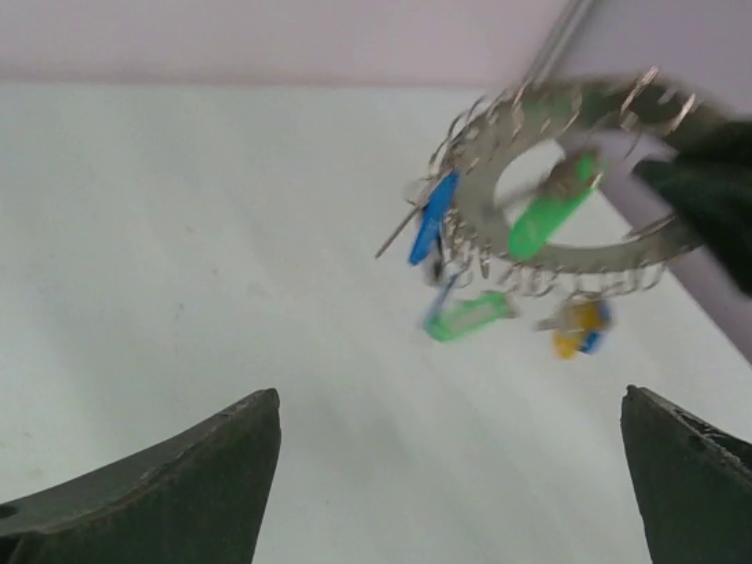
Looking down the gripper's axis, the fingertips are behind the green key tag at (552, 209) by 4 inches.
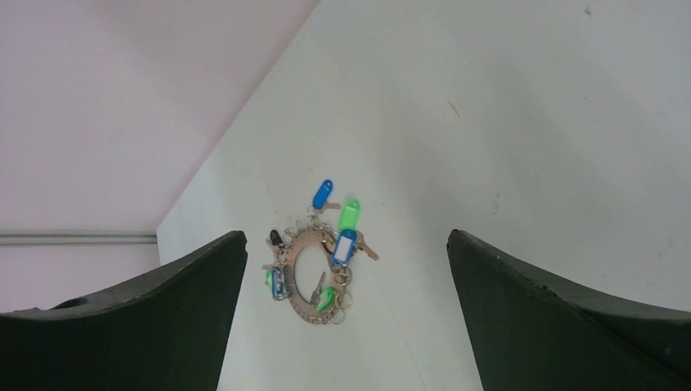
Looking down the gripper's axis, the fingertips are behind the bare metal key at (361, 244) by 6 inches.
